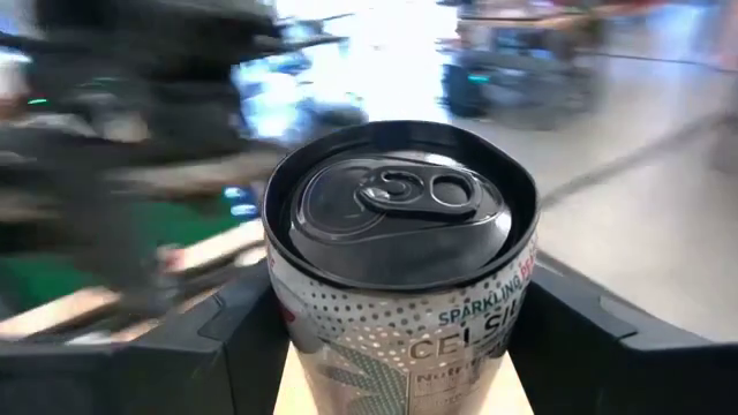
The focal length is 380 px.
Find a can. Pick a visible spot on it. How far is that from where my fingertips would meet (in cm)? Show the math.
Where the fingertips would meet: pixel (403, 269), depth ≈ 10.9 cm
Can: pixel (400, 209), depth ≈ 7.2 cm
Ahead = object depth - fingertip depth = 7.2 - 10.9 = -3.7 cm
Right of the fingertips ≈ -0.4 cm
Down from the fingertips ≈ -1.8 cm
Distance = √(ahead² + right² + down²) = √((-3.7)² + (-0.4)² + (-1.8)²) = 4.1 cm
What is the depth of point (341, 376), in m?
0.074
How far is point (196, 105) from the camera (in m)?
0.161
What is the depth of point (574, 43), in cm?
303.8
